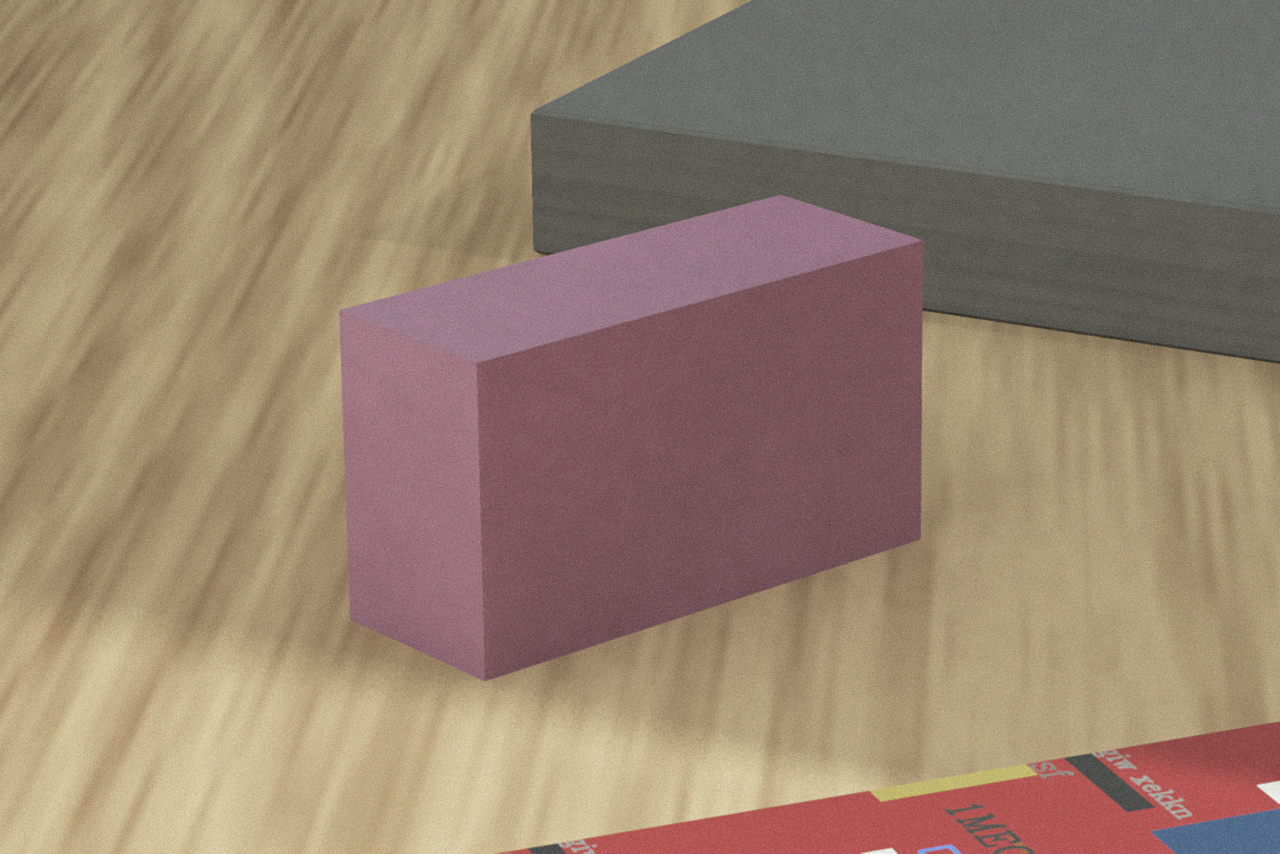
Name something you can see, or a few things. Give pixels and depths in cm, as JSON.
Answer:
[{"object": "block", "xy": [630, 431], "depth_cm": 69.4}]

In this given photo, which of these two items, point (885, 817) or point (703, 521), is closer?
point (885, 817)

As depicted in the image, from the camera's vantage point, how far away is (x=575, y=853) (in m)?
0.606

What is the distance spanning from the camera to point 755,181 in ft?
2.796

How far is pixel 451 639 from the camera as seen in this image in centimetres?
69.2

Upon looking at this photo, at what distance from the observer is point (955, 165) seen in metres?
0.833

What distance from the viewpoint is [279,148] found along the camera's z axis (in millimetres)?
947

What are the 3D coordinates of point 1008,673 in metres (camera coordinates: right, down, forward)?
(0.053, 0.035, 0.688)

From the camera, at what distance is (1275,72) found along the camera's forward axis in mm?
887

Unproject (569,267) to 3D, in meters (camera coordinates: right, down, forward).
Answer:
(-0.010, -0.024, 0.713)

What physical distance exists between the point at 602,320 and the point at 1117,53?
239 millimetres

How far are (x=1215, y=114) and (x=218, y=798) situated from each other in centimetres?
28.5

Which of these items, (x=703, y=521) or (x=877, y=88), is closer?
(x=703, y=521)

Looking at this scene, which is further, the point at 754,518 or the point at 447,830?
the point at 754,518

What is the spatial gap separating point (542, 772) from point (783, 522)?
0.078 m

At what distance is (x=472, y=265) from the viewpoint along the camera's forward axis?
0.873 m

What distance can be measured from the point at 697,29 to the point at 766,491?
0.224 m

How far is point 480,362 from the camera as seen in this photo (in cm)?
67.2
